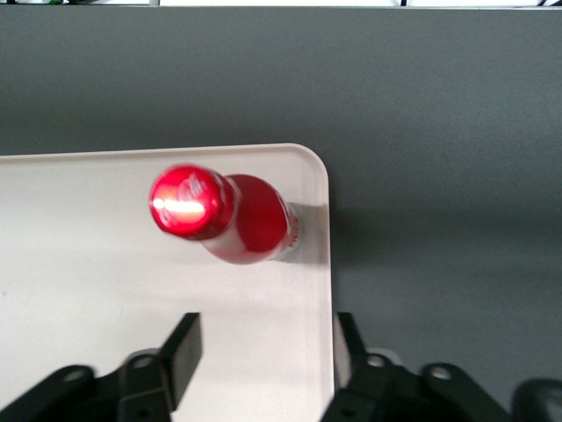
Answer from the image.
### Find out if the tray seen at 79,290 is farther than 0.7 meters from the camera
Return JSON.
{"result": false}

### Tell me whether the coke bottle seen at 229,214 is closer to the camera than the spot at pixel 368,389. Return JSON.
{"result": false}

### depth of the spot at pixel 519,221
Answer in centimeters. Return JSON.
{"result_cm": 29.1}

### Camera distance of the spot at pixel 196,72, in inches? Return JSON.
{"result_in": 12.3}

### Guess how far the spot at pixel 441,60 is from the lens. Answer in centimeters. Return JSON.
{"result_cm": 30.1}

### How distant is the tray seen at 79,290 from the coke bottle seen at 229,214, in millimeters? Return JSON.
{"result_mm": 260}

